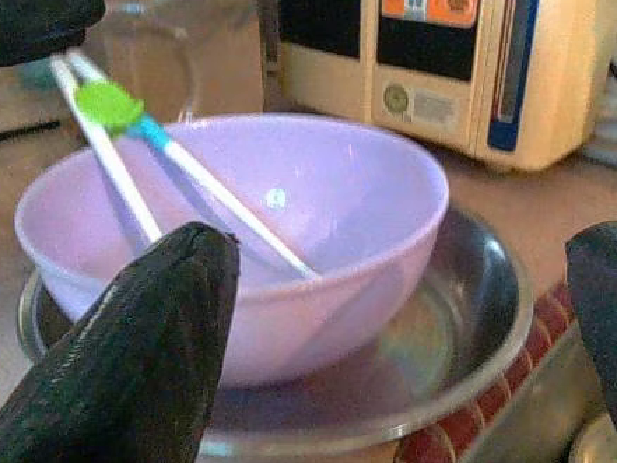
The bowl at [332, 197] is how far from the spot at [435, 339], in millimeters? 72
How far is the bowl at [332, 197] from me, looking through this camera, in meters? 0.237
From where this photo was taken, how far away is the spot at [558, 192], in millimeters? 339
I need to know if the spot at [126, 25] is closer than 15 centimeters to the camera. no
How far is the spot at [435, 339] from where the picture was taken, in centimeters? 22.0
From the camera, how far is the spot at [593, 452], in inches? 12.4
